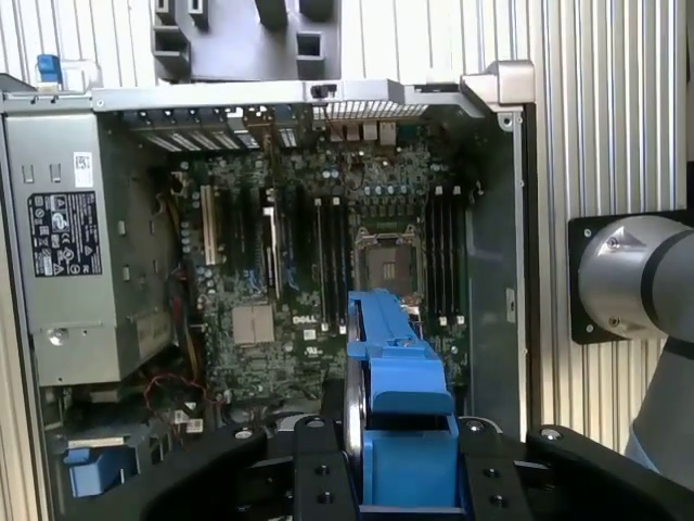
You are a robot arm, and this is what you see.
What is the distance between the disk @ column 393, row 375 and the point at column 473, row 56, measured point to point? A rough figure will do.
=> 50 centimeters
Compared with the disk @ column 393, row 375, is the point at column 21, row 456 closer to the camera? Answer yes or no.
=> No
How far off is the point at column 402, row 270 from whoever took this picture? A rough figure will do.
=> 49 centimeters
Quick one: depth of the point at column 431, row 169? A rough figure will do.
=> 48 centimeters
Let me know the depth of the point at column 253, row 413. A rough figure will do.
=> 49 centimeters
